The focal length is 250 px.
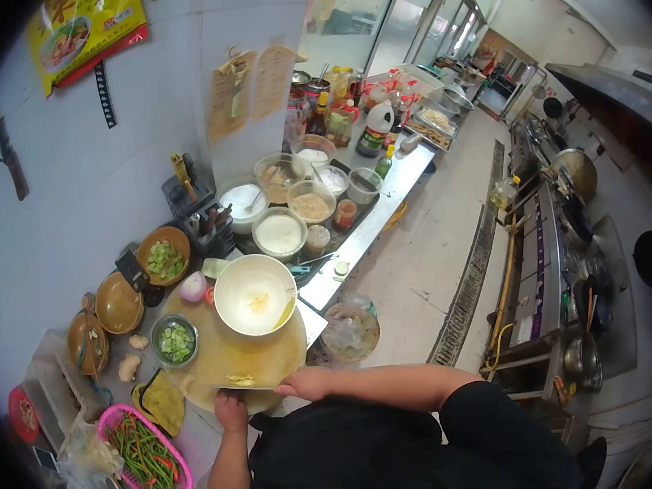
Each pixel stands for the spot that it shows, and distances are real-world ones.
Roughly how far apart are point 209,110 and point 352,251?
24.51 inches

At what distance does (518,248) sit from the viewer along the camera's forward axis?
212.8cm

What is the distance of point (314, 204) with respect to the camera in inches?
33.19

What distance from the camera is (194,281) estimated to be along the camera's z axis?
61.2 cm

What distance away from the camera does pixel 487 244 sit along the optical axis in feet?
7.051

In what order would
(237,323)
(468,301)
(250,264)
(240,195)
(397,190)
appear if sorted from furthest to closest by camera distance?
(468,301)
(397,190)
(240,195)
(250,264)
(237,323)

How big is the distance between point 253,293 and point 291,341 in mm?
169

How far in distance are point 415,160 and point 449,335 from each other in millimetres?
1239

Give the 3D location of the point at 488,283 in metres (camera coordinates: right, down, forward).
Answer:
(1.442, 0.353, 1.880)

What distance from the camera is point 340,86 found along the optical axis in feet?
3.445

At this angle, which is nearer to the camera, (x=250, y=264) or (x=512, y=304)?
(x=250, y=264)

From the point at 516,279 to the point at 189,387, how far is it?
2638mm

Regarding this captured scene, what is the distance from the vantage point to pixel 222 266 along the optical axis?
66.5cm

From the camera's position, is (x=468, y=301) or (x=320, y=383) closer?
(x=320, y=383)

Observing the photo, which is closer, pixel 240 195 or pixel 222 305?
pixel 222 305

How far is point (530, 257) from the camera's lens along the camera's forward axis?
152.9cm

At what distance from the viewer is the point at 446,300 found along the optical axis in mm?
1723

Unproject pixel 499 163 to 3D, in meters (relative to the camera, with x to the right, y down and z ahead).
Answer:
(2.766, -1.303, 3.165)

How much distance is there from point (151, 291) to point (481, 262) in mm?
2409

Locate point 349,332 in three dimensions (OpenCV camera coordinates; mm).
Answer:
(121, 461, 1252)

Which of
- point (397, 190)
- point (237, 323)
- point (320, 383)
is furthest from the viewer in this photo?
point (397, 190)

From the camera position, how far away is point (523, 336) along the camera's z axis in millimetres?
1129

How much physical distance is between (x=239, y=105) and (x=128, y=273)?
1.836 feet
